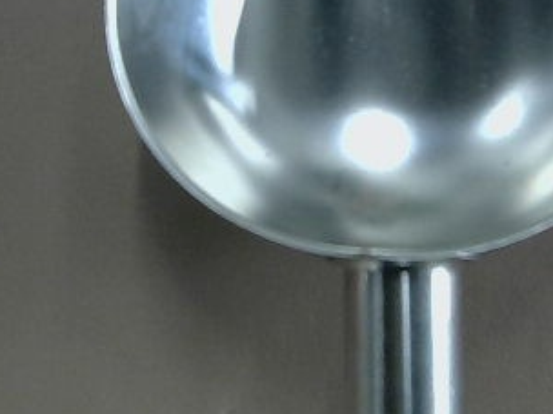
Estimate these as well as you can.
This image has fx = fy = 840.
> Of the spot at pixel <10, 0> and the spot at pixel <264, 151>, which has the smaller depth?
spot at pixel <264, 151>
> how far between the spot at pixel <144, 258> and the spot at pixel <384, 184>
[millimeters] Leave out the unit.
58
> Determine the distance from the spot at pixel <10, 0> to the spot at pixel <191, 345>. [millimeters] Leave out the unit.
87
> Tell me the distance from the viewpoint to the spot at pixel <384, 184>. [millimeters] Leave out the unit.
159
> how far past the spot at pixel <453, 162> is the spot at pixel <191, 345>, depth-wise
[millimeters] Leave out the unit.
26
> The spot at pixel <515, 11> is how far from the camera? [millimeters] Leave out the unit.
161
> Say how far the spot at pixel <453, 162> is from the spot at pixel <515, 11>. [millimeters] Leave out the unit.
33
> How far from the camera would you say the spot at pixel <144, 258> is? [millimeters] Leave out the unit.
186
